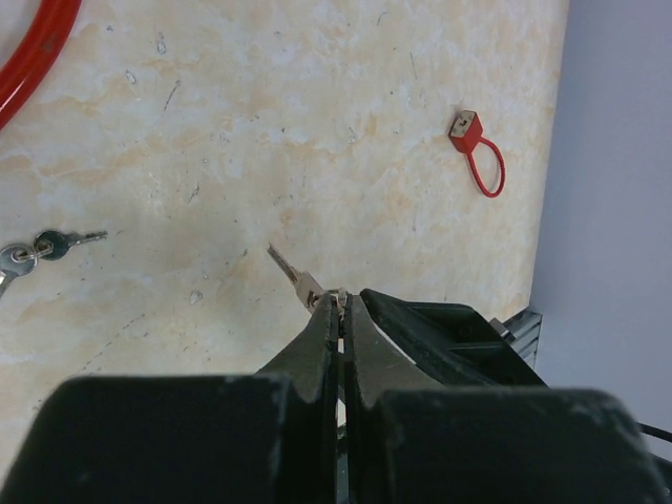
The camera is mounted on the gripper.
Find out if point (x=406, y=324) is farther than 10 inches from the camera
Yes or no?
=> no
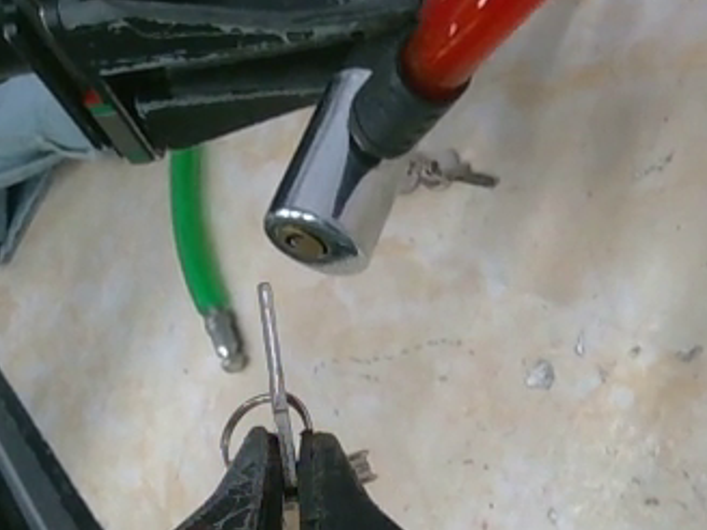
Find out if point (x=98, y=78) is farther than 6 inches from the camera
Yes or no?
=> yes
